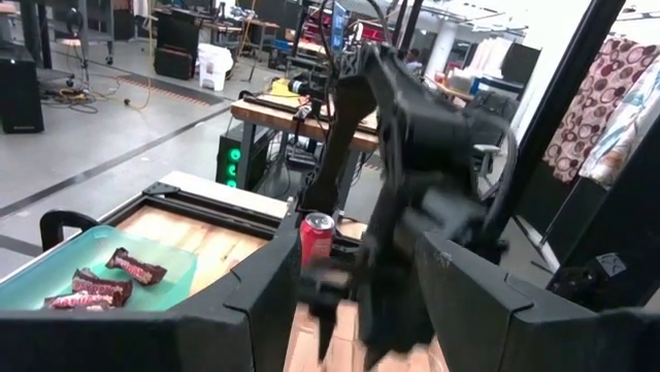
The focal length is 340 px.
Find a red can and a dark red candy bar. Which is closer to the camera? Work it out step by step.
Red can: at (317, 226), depth ~ 61.3 cm
Dark red candy bar: at (147, 273), depth ~ 54.4 cm
Comparison: 54.4 < 61.3
Closer to the camera: dark red candy bar
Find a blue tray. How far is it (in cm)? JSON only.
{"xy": [42, 282], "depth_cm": 47.5}
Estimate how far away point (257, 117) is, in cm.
173.4
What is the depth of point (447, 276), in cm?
8.3
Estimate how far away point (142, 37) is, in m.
5.689
